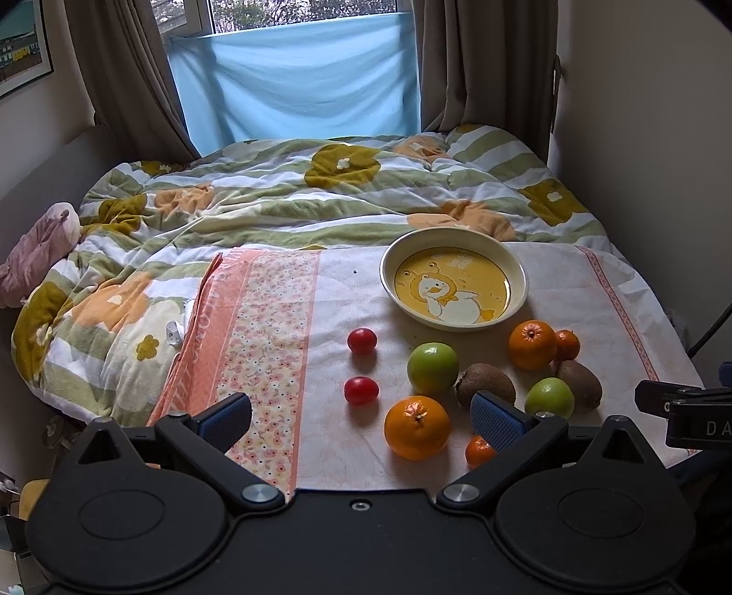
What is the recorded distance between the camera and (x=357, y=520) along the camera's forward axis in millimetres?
56

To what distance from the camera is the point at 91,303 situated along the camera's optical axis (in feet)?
2.371

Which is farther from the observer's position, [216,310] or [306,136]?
[306,136]

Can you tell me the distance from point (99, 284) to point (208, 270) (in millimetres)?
600

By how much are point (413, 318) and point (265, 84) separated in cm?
150.9

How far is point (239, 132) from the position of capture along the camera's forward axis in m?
1.475

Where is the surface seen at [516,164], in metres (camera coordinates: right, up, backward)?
(0.559, 0.548, -1.041)

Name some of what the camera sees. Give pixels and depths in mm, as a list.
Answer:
- flowered quilt [274,201]: 971 mm
- cloth [274,320]: 450 mm
- empty yellow duck plate [519,274]: 436 mm

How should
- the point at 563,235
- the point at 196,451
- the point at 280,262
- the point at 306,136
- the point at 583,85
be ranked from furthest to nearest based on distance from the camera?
the point at 306,136
the point at 583,85
the point at 563,235
the point at 280,262
the point at 196,451

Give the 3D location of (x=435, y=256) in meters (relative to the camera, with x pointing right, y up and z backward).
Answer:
(0.114, 0.093, -0.503)

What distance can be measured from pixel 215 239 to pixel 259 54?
102.2cm

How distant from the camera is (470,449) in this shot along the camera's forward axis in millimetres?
294

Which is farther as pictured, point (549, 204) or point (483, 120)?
point (483, 120)

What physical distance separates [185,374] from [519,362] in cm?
39.0

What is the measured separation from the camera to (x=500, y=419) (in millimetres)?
114

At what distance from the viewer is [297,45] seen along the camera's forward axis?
117.2 cm

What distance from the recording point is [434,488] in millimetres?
291

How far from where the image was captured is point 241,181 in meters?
1.086
